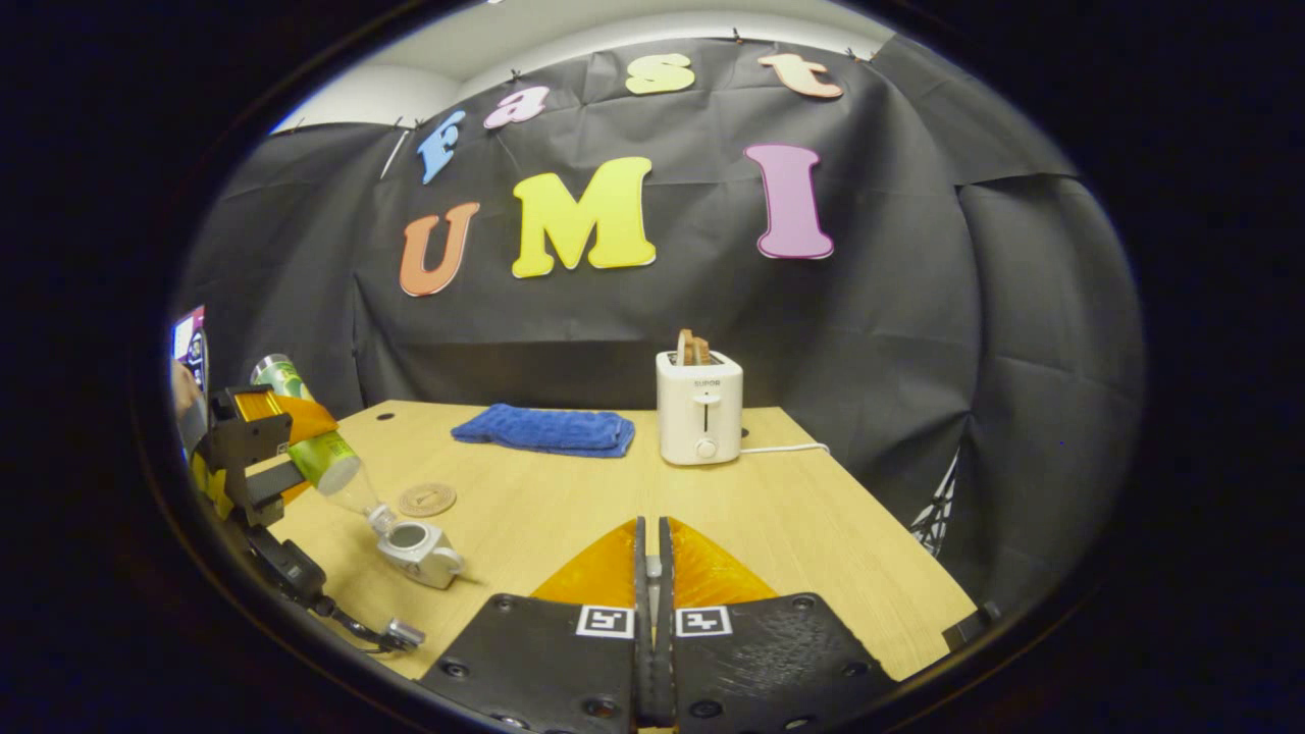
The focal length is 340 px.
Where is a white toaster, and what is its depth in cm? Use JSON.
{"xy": [699, 388], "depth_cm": 46.0}
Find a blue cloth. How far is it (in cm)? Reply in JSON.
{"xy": [555, 431], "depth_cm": 61.4}
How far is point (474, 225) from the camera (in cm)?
71.5
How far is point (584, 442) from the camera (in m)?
0.56
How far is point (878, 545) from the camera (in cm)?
26.1
